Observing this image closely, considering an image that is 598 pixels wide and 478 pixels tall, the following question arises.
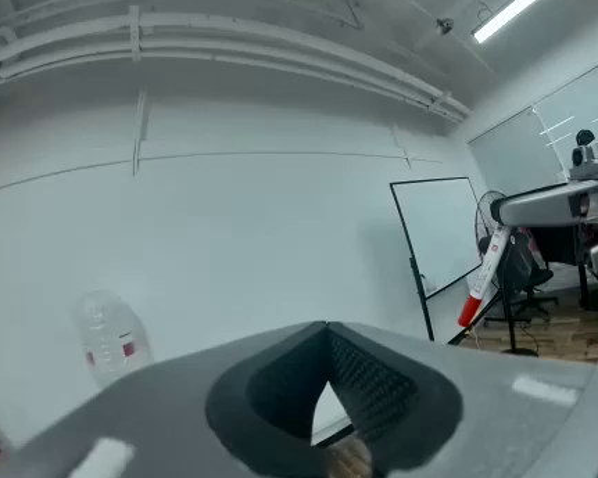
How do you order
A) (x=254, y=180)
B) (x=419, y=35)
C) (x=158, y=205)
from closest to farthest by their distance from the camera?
(x=158, y=205), (x=254, y=180), (x=419, y=35)

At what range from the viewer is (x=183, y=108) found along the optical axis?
4.140 ft

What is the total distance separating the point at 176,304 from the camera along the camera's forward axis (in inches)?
41.78

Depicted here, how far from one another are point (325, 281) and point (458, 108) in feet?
9.140

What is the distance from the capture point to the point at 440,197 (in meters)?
1.528

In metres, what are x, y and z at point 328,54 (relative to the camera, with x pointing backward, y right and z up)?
(-1.236, 0.192, 1.407)

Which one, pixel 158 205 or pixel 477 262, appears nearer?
pixel 158 205

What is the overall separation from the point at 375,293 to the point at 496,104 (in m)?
2.956

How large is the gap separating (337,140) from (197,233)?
4.439 feet

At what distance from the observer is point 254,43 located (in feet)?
3.433

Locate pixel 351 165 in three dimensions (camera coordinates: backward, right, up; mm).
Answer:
(-1686, 449, 633)

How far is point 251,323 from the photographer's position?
3.873 feet

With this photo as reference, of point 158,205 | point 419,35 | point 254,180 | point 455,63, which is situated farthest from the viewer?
point 455,63

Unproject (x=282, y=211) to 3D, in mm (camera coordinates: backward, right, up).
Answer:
(-1379, -112, 183)

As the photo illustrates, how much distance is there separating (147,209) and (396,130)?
2.475 m

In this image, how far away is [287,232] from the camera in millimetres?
1368

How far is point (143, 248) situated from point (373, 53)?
270.9 cm

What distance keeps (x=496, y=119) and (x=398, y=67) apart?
1.513 m

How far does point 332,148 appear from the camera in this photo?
1.646m

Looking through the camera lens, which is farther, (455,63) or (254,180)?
(455,63)

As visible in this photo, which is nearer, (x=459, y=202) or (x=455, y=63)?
(x=459, y=202)

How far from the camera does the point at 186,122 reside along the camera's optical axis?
1.252 m

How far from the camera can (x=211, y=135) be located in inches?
51.23
